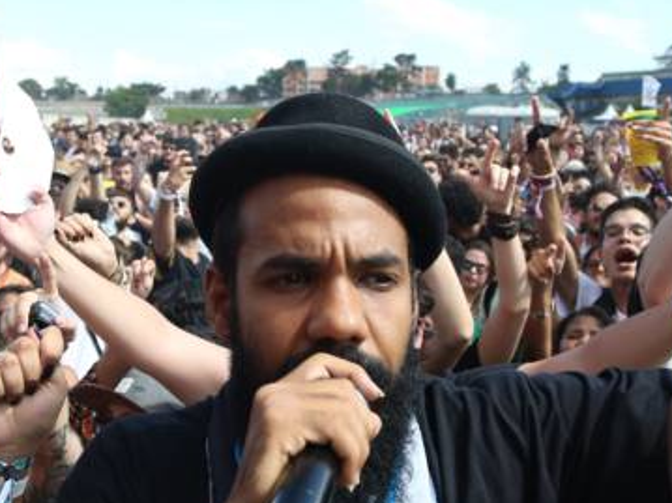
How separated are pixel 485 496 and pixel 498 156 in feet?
12.8

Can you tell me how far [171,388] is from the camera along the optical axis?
254cm

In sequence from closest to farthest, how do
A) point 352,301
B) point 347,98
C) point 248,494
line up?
point 248,494, point 352,301, point 347,98

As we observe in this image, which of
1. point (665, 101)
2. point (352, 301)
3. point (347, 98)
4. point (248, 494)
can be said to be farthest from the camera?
point (665, 101)

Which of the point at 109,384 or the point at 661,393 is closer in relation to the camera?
the point at 661,393

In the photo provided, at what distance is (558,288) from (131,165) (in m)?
9.03

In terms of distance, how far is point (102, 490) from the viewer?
1415mm

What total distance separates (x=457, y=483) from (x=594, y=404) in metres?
0.21

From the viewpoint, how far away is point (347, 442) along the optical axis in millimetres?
1102

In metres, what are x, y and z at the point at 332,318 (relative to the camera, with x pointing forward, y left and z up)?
(1.37, 0.00, -0.08)

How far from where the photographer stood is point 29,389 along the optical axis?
2007 mm

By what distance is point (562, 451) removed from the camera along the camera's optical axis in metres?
1.46

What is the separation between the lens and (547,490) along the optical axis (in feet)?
4.77

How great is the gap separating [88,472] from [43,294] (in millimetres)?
1242

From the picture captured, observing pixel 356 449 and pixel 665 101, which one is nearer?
pixel 356 449

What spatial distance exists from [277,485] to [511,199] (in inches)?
133

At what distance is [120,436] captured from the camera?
4.84 feet

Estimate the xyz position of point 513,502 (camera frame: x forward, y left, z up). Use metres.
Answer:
(1.44, -0.23, -0.32)

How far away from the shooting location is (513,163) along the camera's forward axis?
19.5 ft

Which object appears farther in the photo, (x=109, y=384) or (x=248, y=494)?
(x=109, y=384)

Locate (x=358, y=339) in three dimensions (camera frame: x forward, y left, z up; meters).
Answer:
(1.37, -0.03, -0.11)

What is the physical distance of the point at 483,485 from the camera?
1440 millimetres

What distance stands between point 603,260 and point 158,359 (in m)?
3.50
